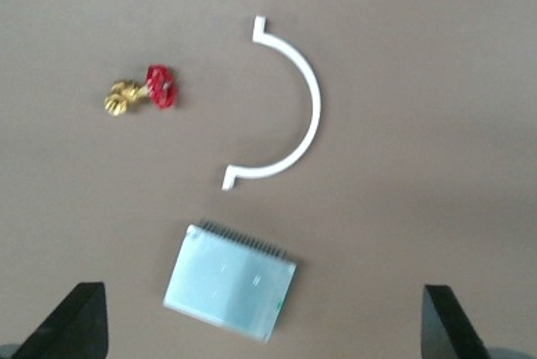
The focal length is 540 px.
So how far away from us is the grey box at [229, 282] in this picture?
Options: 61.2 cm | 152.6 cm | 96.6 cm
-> 61.2 cm
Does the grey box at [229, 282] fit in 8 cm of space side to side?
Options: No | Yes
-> No
